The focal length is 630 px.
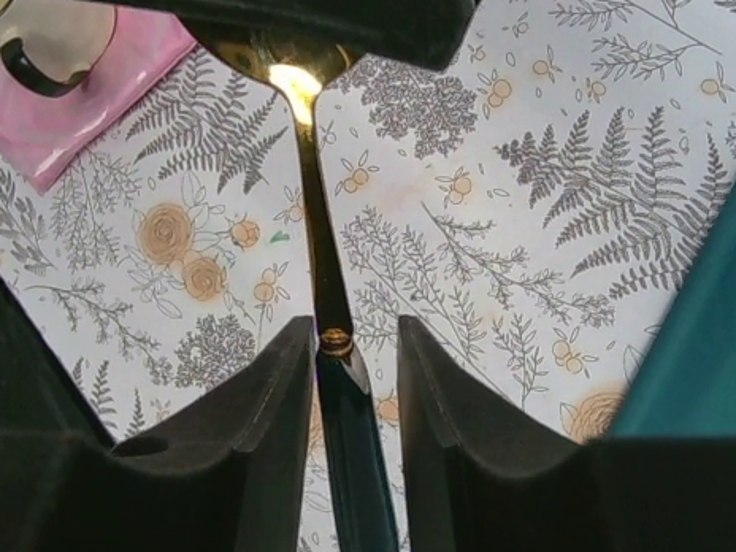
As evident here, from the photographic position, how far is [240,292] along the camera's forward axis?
1.267 feet

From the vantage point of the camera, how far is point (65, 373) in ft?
1.363

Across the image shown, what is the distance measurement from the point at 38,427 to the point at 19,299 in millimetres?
89

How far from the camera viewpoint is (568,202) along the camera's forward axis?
34.0cm

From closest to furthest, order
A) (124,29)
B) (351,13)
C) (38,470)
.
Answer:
(38,470) → (351,13) → (124,29)

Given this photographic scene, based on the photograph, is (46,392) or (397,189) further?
(46,392)

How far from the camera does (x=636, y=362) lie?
32.7 centimetres

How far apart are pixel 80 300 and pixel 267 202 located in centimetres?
14.8

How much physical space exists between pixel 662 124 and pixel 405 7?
28.9 centimetres

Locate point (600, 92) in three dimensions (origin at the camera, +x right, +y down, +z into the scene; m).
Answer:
(0.128, -0.101, 0.339)

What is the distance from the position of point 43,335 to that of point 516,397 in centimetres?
31.4

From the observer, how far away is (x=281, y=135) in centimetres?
38.6

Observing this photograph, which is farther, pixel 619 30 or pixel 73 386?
pixel 73 386

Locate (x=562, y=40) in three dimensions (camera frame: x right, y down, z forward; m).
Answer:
(0.110, -0.133, 0.346)

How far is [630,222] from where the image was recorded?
33.2cm

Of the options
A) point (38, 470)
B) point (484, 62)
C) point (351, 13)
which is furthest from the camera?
point (484, 62)

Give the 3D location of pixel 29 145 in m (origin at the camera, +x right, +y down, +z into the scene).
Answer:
(-0.231, -0.089, 0.415)

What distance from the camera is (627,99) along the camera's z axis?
33.6cm

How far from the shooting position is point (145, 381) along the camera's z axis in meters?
0.399

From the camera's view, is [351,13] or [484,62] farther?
[484,62]

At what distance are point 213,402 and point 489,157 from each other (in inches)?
11.35

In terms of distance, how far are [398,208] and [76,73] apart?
0.763ft

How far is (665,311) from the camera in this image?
1.065ft
